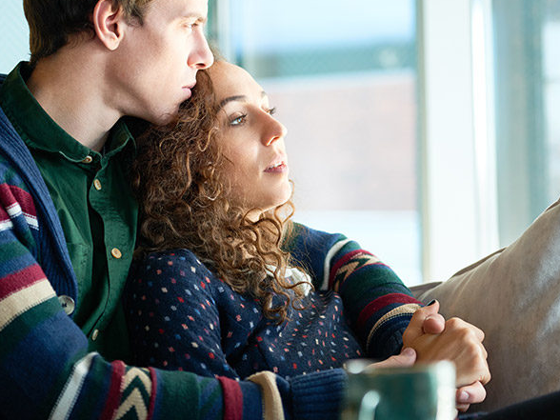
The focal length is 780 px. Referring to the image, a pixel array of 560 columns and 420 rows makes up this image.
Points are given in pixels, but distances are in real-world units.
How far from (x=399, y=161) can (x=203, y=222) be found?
165 centimetres

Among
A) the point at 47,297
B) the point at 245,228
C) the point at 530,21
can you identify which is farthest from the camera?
the point at 530,21

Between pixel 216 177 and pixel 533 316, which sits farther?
pixel 216 177

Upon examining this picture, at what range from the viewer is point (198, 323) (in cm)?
126

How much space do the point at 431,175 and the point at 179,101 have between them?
1565 millimetres

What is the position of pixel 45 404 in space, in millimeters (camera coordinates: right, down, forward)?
(-303, 251, 1009)

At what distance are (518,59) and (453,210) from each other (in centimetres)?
58

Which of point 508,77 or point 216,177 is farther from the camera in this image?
point 508,77

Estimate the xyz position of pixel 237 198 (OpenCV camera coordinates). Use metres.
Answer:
(-0.08, -0.02, 1.55)

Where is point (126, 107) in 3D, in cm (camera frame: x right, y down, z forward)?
(-28, -19, 141)

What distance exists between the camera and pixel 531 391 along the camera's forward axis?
48.6 inches

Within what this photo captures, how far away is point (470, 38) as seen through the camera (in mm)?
2816

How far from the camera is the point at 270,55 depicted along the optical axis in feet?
10.4

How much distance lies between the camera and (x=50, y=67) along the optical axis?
1379 millimetres

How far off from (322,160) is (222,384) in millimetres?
2115

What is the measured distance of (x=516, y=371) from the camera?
1256 millimetres

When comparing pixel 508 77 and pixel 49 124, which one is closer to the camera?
pixel 49 124

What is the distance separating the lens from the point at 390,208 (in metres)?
3.01

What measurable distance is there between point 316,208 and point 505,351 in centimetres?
191

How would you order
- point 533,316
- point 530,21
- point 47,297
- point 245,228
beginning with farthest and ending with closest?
point 530,21 > point 245,228 > point 533,316 > point 47,297

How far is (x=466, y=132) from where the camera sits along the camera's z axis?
9.22ft

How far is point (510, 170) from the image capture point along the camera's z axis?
9.17 feet

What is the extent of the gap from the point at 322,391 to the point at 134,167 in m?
0.63
